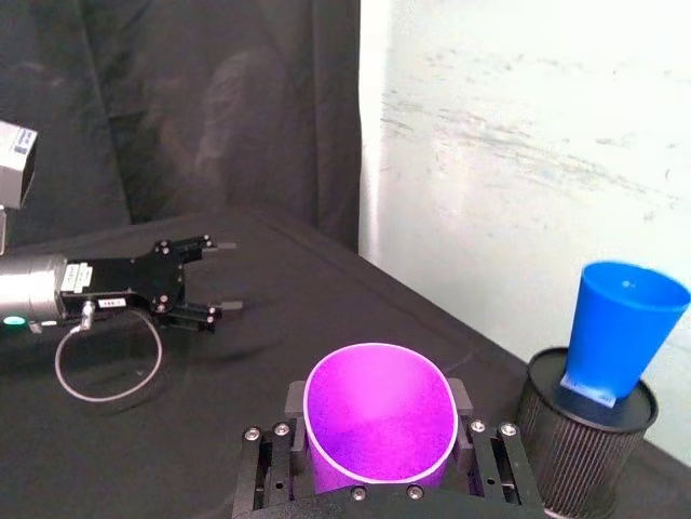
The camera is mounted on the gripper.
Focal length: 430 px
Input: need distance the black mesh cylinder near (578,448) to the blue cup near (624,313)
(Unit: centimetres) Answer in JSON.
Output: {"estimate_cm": 9.8}
